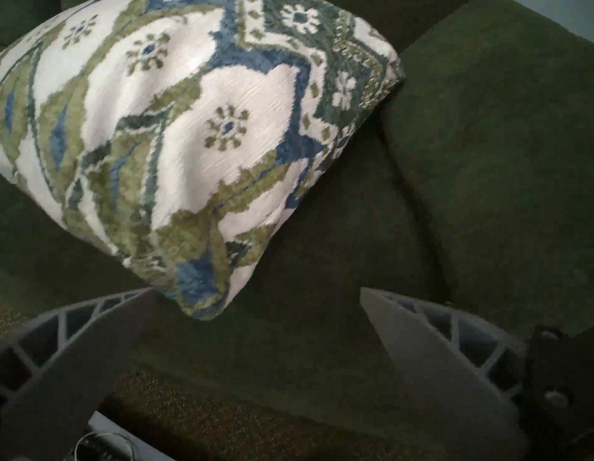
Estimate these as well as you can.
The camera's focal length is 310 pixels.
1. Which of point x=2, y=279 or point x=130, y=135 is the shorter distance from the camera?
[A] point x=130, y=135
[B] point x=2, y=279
[A] point x=130, y=135
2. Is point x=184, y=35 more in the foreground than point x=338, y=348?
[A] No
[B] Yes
[B] Yes
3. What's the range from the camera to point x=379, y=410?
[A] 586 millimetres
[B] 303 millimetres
[B] 303 millimetres
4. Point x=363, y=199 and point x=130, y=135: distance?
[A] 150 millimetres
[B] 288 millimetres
[B] 288 millimetres
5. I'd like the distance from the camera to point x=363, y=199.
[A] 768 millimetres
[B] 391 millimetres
[B] 391 millimetres
